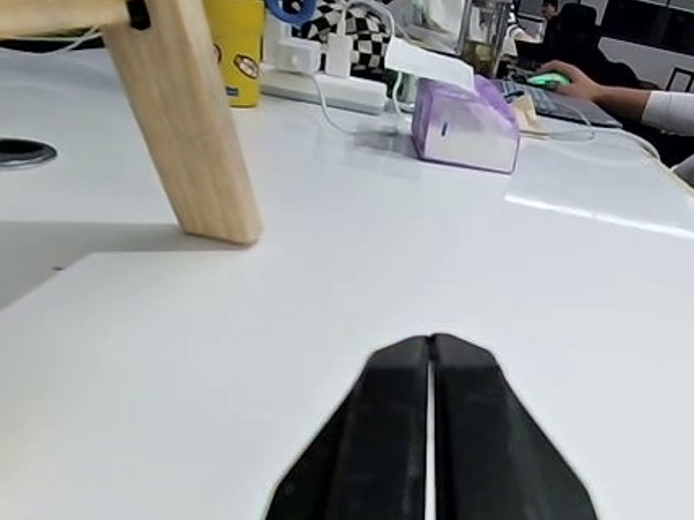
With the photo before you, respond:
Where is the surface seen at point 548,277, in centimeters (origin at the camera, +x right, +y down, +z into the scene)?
(11.7, 0.9, 27.5)

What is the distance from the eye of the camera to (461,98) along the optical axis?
470 mm

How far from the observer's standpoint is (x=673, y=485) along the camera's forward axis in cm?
14.1

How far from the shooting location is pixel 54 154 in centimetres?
34.9

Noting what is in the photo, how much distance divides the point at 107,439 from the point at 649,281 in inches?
11.67

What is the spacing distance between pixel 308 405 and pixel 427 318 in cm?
8.0

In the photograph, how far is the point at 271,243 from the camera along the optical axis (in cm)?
27.4

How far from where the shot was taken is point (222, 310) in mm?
209

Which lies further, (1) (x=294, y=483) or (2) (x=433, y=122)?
(2) (x=433, y=122)

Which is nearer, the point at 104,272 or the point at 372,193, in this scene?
the point at 104,272

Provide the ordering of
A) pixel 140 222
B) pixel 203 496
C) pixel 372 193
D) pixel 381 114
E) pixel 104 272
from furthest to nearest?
pixel 381 114, pixel 372 193, pixel 140 222, pixel 104 272, pixel 203 496

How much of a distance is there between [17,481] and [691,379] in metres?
0.242

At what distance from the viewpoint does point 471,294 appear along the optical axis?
9.73 inches

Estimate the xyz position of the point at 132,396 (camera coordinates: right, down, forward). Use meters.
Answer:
(-0.066, 0.043, 0.159)

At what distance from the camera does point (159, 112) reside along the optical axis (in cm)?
22.8

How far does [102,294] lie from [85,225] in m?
0.069

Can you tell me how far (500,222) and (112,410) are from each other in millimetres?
279

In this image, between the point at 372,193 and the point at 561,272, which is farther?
the point at 372,193

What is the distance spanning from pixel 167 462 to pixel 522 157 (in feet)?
1.713

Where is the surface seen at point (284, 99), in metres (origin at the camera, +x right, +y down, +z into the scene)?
(-0.073, -0.195, 0.666)

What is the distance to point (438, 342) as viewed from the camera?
0.088 metres

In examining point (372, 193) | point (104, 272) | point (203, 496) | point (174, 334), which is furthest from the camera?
point (372, 193)

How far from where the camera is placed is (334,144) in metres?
0.493
